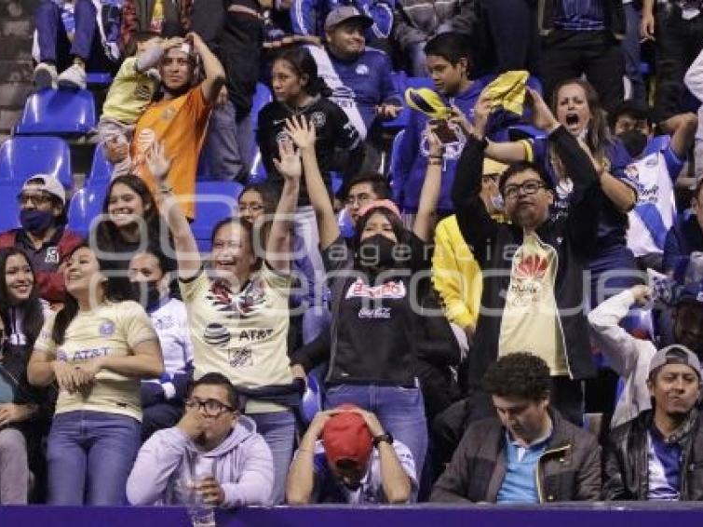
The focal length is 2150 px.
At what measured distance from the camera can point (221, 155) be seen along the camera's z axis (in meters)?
11.3

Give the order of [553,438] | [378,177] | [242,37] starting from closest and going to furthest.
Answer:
[553,438], [378,177], [242,37]

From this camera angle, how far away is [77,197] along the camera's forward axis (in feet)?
36.8

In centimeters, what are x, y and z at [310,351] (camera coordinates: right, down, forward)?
(-18, 38, 923)

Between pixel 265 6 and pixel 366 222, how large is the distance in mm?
3412

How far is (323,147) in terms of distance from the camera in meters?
10.9

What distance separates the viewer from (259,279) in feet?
29.7

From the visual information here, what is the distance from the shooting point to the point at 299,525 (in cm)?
760

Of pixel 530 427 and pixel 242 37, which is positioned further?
pixel 242 37

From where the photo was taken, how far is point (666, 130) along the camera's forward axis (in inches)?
457

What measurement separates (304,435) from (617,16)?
14.5 ft

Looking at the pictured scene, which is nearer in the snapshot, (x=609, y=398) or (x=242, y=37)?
(x=609, y=398)

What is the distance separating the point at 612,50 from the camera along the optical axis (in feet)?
39.7

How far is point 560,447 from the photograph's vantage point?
8.16 m

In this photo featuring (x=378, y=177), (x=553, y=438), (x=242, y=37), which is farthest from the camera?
(x=242, y=37)

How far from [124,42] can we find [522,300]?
13.6ft

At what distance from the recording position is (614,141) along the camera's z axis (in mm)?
10539

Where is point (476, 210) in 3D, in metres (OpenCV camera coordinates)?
(0.52, -0.22, 8.98)

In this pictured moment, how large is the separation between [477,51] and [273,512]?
491 centimetres

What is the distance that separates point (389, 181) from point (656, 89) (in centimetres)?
210

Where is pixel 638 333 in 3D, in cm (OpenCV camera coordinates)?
(127, 31, 952)

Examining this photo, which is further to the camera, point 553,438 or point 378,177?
point 378,177

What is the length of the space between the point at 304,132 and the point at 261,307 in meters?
1.04
